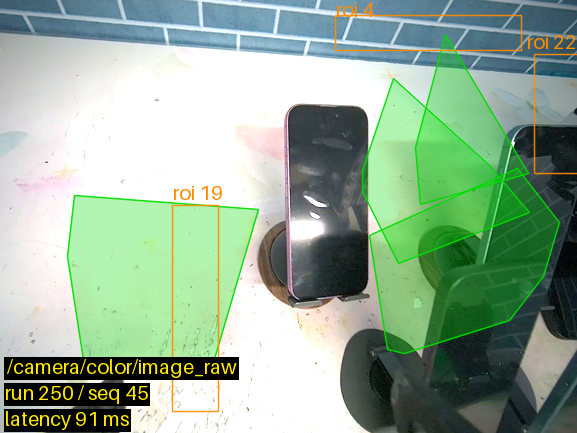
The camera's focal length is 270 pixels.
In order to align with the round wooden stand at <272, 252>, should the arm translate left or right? right
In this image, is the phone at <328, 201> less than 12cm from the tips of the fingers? nope
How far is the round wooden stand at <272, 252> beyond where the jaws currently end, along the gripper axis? 18.4cm
